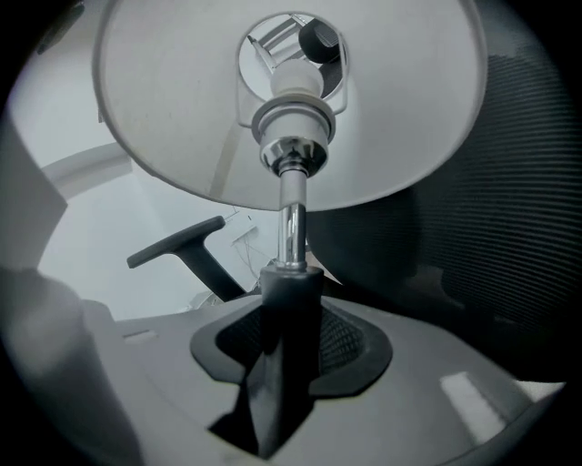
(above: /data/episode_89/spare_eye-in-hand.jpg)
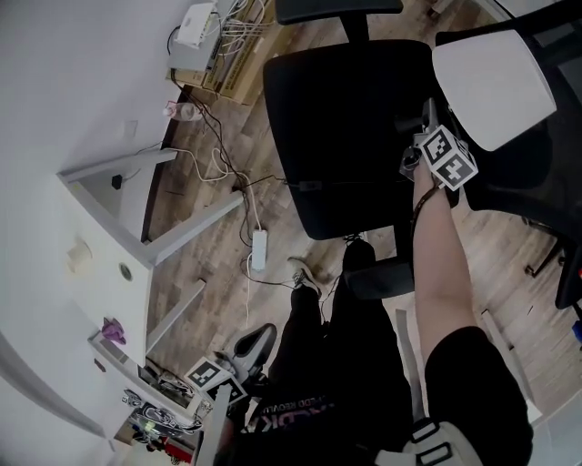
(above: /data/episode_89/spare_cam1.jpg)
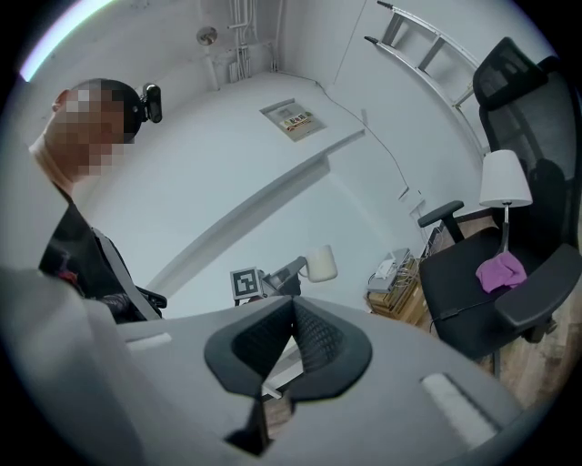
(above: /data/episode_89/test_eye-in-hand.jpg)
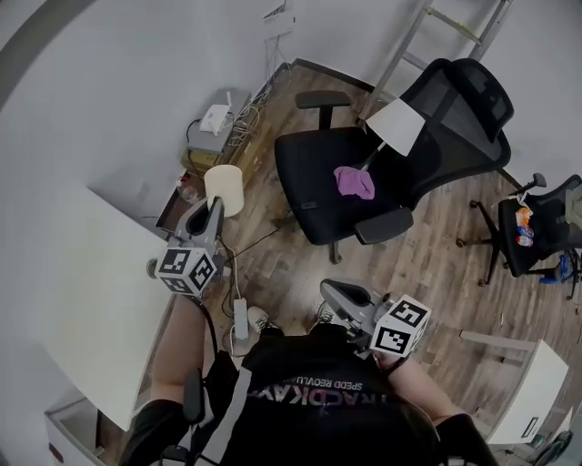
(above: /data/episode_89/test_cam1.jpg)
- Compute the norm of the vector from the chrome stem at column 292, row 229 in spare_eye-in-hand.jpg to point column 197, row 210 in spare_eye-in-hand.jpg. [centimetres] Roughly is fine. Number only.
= 107
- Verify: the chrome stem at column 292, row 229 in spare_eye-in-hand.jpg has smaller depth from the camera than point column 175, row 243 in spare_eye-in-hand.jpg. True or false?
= True
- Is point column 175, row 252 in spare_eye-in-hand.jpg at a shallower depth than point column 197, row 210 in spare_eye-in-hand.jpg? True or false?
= True
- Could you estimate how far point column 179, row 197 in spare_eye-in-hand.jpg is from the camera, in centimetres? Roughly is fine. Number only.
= 79
